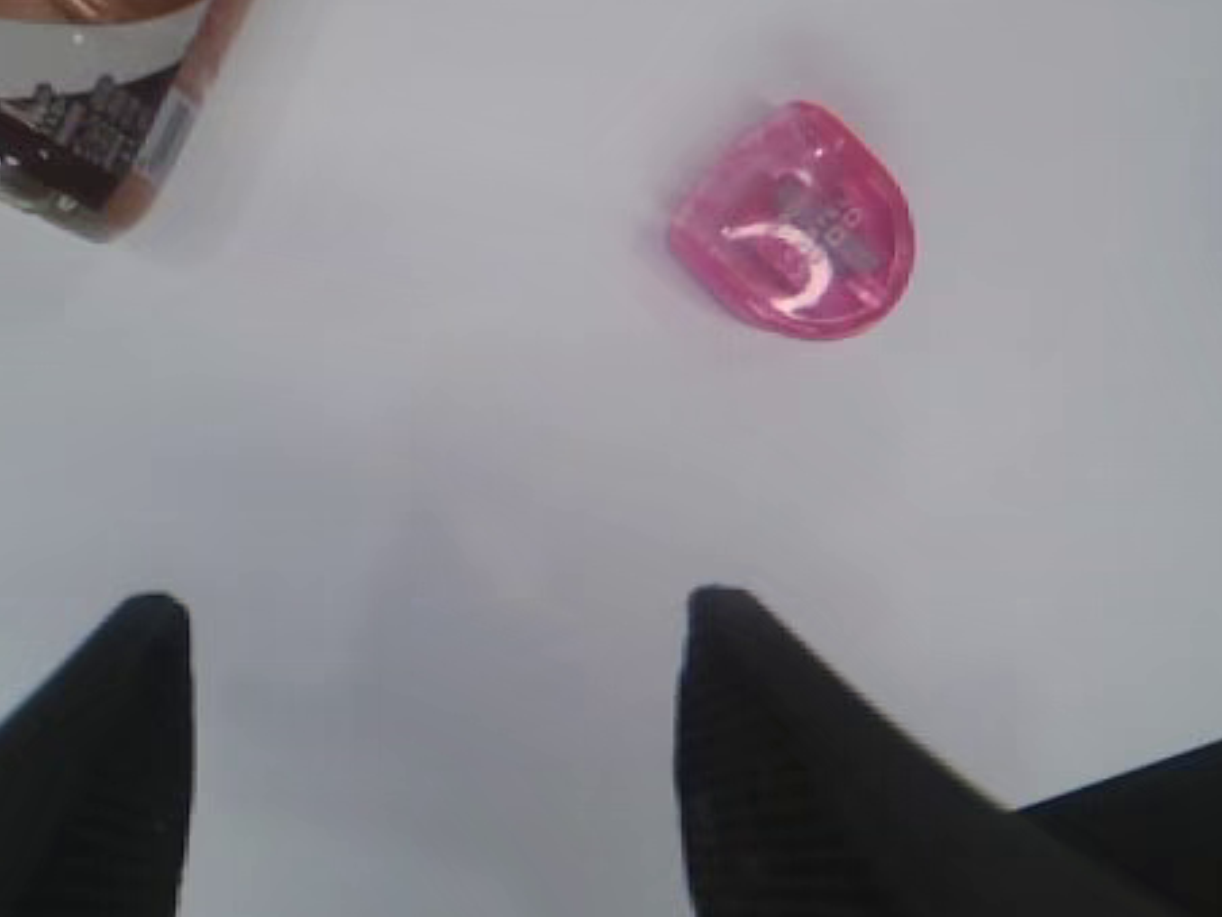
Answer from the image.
Sweeping the pink pencil sharpener at column 798, row 231 closer to the coffee bottle at column 22, row 4: fingers go on which side of the pink pencil sharpener at column 798, row 231, right or left, in the camera view?
Answer: Right
From the camera's view, can you rule out the coffee bottle at column 22, row 4 being to the left of the pink pencil sharpener at column 798, row 231?
Answer: No
When a scanner sweeps this picture from top to bottom, does it reach the coffee bottle at column 22, row 4 earlier than the pink pencil sharpener at column 798, row 231?
Answer: Yes
